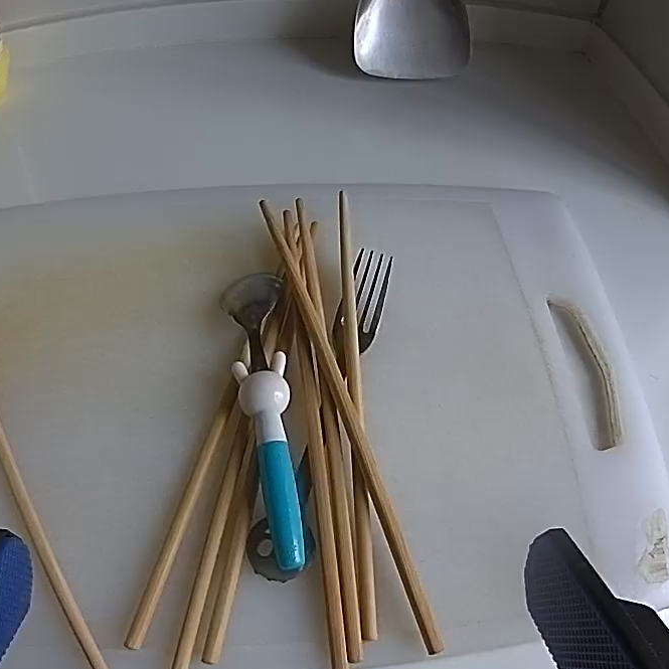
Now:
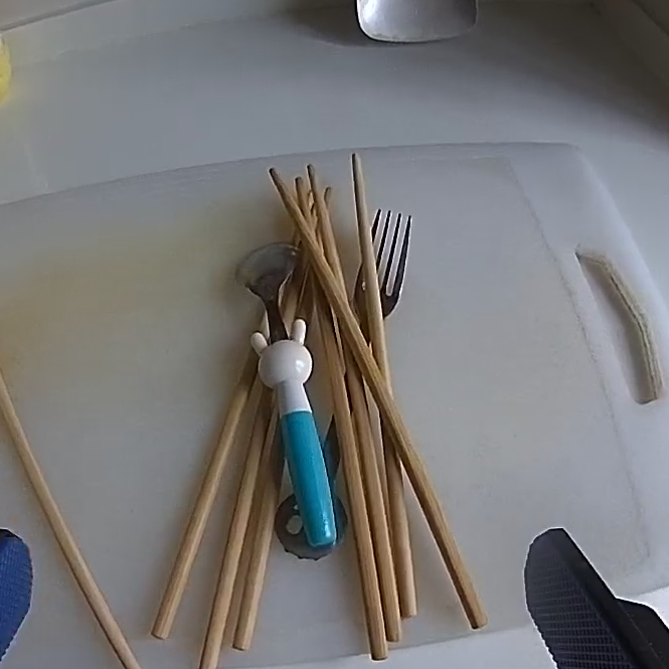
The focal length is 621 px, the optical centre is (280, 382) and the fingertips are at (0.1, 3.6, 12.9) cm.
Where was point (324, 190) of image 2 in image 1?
[310, 224]
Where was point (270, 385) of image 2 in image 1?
[248, 413]
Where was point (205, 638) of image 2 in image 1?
[176, 650]
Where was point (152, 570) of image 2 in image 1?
[126, 583]
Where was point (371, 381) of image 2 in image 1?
[345, 415]
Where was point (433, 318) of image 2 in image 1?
[408, 358]
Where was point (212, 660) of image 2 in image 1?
out of view
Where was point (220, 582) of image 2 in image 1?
[192, 598]
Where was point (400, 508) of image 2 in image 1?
[366, 538]
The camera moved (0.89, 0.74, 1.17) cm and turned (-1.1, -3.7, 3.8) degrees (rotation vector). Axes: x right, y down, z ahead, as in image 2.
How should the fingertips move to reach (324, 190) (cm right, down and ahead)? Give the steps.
In image 1: (310, 224)
Lens distortion: too large to triangulate
Depth by eye ≈ 32.8 cm
Right of the camera ≈ 2.4 cm
Down from the camera ≈ -10.5 cm
From the fingertips = (right, down, depth) - fingertips = (2.4, -10.5, 32.8) - (0.1, 3.6, 12.9) = (2.3, -14.1, 19.9) cm
Is that point where the fingertips would close? no
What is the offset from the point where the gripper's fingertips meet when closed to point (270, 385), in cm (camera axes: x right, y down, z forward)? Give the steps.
In image 1: (248, 413)
Lens distortion: small
Without the rotation = (248, 413) rotated by (1.1, 3.7, -3.8) degrees = (290, 402)
Parallax in x = 290 - 270 = 20 px
Pixels from centre = 290 - 280 = 10 px
Depth = (focal length × move right - pixels from centre × move ahead) / parallax = (621 × 0.89 - 10 × 1.17) / 20 = (552.69 - 11.7) / 20 = 540.99 / 20 = 27.0 cm
Right of the camera = (x - centre x) × depth / focal length = (270 - 280) × 27.0 / 621 = -0.4 cm
Down from the camera = (y - centre y) × depth / focal length = (385 - 382) × 27.0 / 621 = 0.1 cm
From the fingertips = (right, down, depth) - fingertips = (-0.4, 0.1, 27.0) - (0.1, 3.6, 12.9) = (-0.5, -3.5, 14.1) cm
Is that point where the fingertips would close? no
